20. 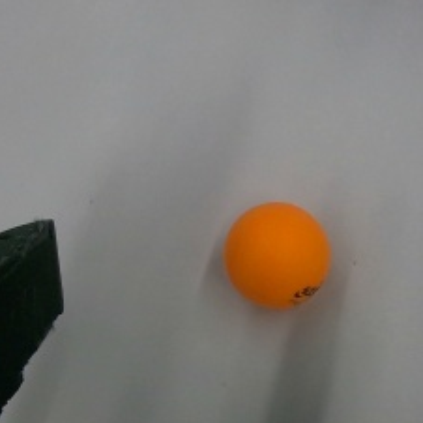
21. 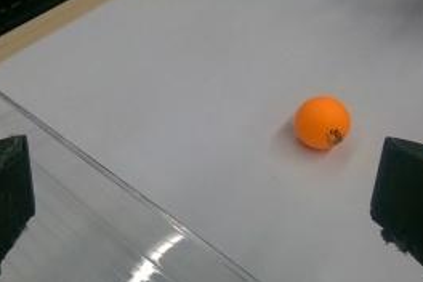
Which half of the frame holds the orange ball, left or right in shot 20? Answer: right
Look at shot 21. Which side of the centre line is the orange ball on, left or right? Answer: right
